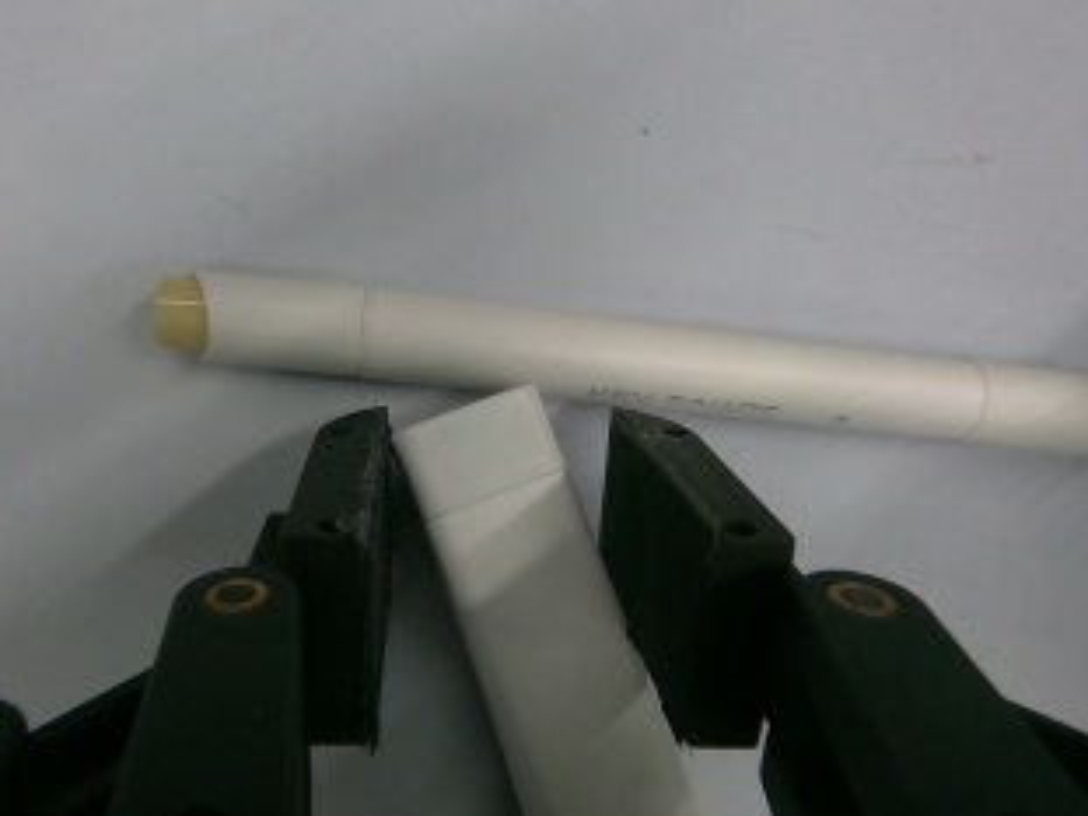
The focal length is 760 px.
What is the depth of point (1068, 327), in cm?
12.6
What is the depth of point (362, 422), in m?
0.11
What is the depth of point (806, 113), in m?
0.13
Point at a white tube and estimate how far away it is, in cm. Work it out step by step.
Location: (302, 323)
Edges: (652, 407), (661, 327)
Span in the image = √((661 - 652)² + (407 - 327)²) = 81 px
True span ≈ 1.2 cm
Depth = focal length × true span / span in the image = 760 × 1.2 / 81 = 11.3 cm
